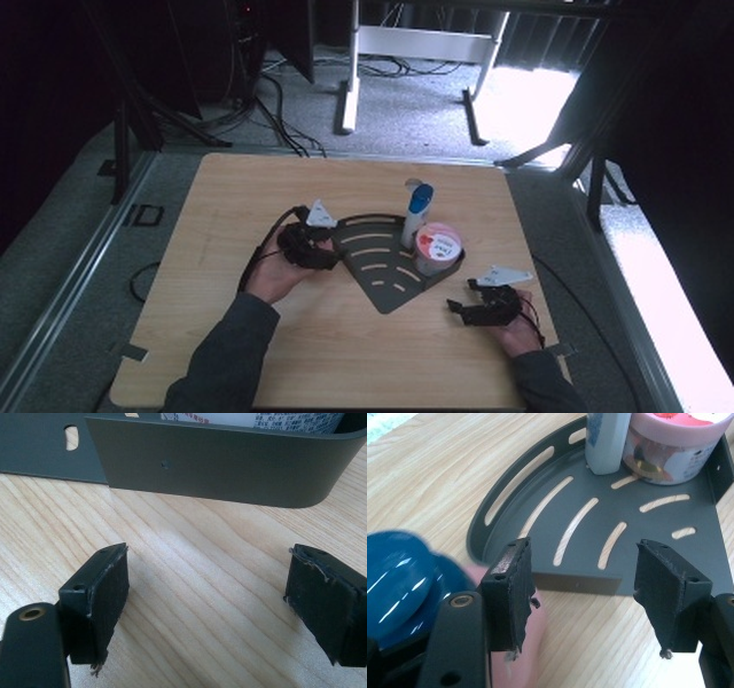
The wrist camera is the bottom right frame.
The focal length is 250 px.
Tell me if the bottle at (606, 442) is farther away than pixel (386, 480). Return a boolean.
False
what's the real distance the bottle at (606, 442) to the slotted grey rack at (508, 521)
0.12m.
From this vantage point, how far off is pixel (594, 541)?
0.23m.
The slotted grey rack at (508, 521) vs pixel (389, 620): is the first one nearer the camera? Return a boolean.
False
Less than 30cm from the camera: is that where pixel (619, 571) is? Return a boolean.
True
